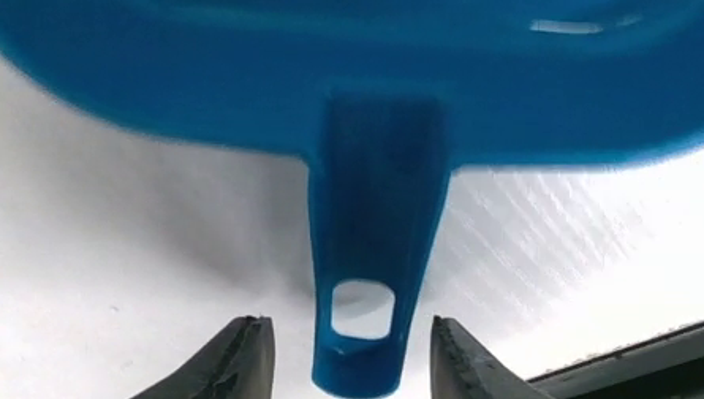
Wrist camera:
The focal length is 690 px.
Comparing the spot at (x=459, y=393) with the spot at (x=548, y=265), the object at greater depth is the spot at (x=548, y=265).
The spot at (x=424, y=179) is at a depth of 117 mm.
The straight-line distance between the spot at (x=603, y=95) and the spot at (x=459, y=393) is 51 mm.
